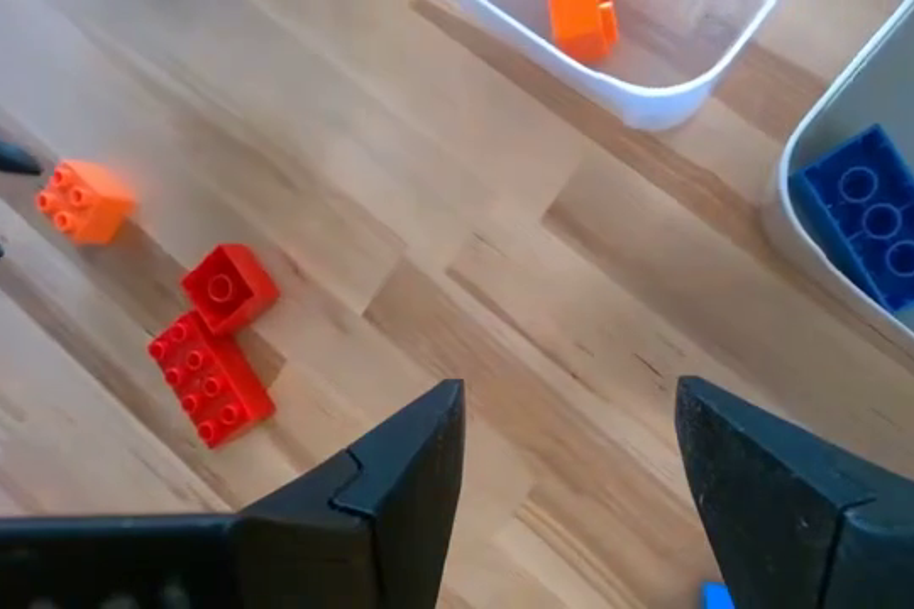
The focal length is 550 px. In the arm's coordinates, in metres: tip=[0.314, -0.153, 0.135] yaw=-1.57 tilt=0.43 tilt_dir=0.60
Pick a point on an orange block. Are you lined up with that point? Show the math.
Orange block: at (83, 200)
Spot straight below the gripper: (627, 344)
Error right in the image: about -0.275 m
Error up in the image: about 0.069 m
Image right, in the arm's axes = (cos(yaw), sin(yaw)) = (cos(-1.57), sin(-1.57)) = (0.001, -1.000)
Image up, in the arm's axes = (-sin(yaw), cos(yaw)) = (1.000, 0.001)
Move = error right * image right + error up * image up = -0.275 * (0.001, -1.000) + 0.069 * (1.000, 0.001) = (0.069, 0.275) m
New position = tip + move = (0.314, -0.153) + (0.069, 0.275) = (0.383, 0.122) m
Length of the move = sqrt(0.069^2 + 0.275^2) = 0.284 m
Lined up (within 0.02 m)? 0.284 >= 0.02, so no
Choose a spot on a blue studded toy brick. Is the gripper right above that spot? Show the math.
Blue studded toy brick: at (889, 244)
Spot straight below the gripper: (627, 344)
Error right in the image: about 0.097 m
Error up in the image: about 0.041 m
Image right, in the arm's axes = (cos(yaw), sin(yaw)) = (cos(-1.57), sin(-1.57)) = (0.001, -1.000)
Image up, in the arm's axes = (-sin(yaw), cos(yaw)) = (1.000, 0.001)
Move = error right * image right + error up * image up = 0.097 * (0.001, -1.000) + 0.041 * (1.000, 0.001) = (0.041, -0.097) m
New position = tip + move = (0.314, -0.153) + (0.041, -0.097) = (0.355, -0.250) m
Length of the move = sqrt(0.041^2 + (-0.097)^2) = 0.105 m
Lined up (within 0.02 m)? 0.105 >= 0.02, so no
